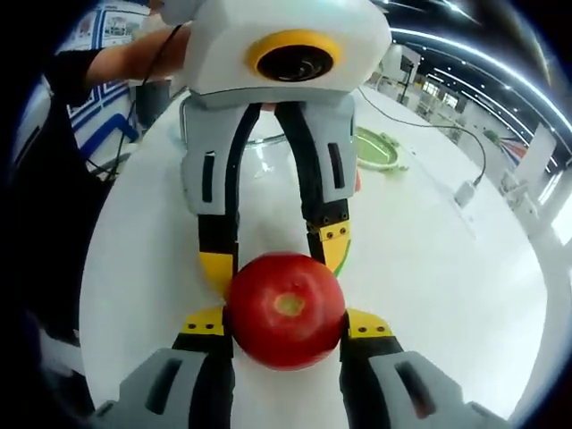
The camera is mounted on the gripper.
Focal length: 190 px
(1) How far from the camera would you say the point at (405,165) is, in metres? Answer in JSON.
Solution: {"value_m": 0.310}
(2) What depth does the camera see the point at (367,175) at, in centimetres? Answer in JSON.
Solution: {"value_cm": 26.1}
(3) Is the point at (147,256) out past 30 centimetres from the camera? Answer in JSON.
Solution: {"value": false}
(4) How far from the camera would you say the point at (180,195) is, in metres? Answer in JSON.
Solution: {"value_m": 0.189}
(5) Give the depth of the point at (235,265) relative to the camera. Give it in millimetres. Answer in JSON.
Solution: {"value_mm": 110}
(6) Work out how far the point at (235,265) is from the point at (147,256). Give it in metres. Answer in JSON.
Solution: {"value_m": 0.107}
